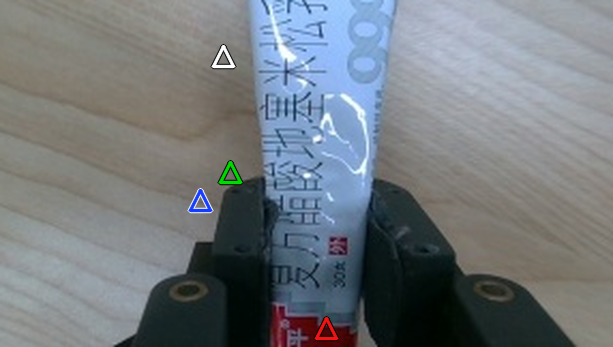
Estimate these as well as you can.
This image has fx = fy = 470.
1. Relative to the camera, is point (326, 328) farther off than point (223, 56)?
No
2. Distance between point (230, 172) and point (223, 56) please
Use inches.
Approx. 1.1 inches
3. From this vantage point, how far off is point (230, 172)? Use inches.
Approx. 4.5 inches
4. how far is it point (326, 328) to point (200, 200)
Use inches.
Approx. 2.0 inches
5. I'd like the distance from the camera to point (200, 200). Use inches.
Approx. 4.5 inches
